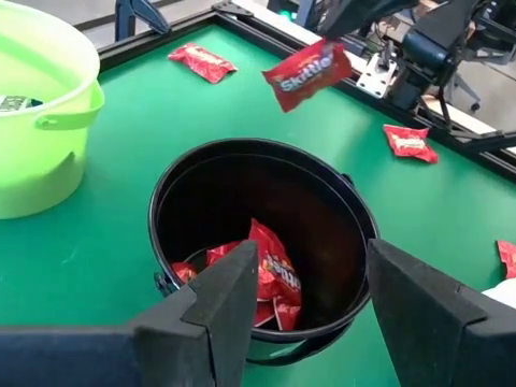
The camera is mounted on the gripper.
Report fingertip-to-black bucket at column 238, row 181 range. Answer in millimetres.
Approx. 168 millimetres.
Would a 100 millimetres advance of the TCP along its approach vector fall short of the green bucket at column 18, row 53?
Yes.
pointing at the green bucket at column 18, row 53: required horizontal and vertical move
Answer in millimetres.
238 millimetres left and 70 millimetres up.
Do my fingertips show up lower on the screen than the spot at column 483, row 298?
No.
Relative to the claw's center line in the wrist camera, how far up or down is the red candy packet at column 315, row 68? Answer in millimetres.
57 millimetres up.
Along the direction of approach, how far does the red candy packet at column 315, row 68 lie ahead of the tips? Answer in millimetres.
Approx. 229 millimetres.
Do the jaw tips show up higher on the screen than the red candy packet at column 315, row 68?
No.
